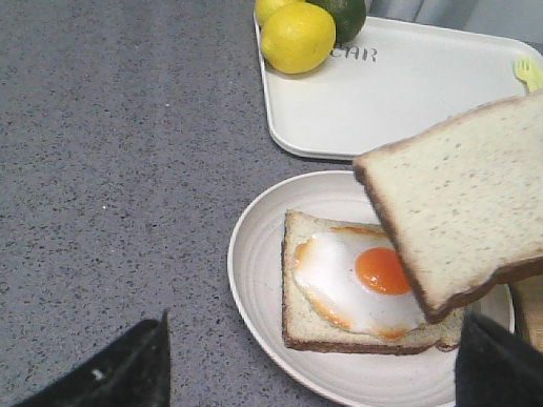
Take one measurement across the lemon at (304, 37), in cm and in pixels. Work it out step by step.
Actual span ≈ 7.4 cm
Edges: (261, 37), (335, 37)
Span in the image = 335 - 261 = 74 px
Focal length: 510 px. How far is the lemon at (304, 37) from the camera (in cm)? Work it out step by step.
Depth = focal length * actual span / span in the image = 510 * 7.4 / 74 = 51.0 cm
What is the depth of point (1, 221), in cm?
34.3
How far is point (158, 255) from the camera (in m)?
0.35
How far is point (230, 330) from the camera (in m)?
0.33
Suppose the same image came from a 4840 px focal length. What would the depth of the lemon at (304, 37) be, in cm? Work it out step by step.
Depth = focal length * actual span / span in the image = 4840 * 7.4 / 74 = 484.0 cm
